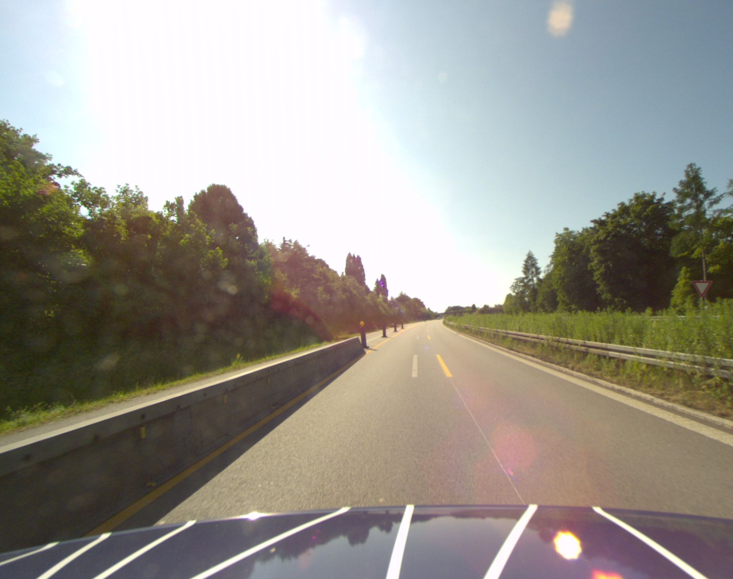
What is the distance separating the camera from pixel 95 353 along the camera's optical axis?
14.0 meters

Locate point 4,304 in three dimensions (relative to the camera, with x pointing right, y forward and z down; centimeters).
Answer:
(-1016, 1179, 54)

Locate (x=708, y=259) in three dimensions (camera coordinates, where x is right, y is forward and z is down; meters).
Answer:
(25.96, 24.77, -2.32)

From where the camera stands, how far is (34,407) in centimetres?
993

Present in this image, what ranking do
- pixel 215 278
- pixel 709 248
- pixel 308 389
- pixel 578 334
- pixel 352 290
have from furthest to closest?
1. pixel 352 290
2. pixel 709 248
3. pixel 215 278
4. pixel 578 334
5. pixel 308 389

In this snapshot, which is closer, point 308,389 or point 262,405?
point 262,405

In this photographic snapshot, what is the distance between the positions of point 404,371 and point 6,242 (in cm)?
1221

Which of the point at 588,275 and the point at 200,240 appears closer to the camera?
the point at 200,240

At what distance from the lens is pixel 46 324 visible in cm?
1399

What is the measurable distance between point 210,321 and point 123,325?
20.3 feet

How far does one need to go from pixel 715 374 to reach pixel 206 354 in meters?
18.8

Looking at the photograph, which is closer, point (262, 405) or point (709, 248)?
point (262, 405)

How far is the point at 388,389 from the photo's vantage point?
844 centimetres

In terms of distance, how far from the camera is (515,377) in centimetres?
920

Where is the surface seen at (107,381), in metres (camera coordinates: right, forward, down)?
(-7.66, 11.81, 2.85)

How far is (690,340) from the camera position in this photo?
509 centimetres

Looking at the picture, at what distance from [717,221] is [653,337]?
26586 millimetres

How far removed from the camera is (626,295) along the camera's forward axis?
105 feet

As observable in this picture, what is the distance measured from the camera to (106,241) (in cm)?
1629

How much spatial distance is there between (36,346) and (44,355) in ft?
2.01

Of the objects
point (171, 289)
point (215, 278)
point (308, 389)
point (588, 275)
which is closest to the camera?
point (308, 389)

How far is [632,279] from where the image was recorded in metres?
32.0

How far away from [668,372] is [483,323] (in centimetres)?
2071
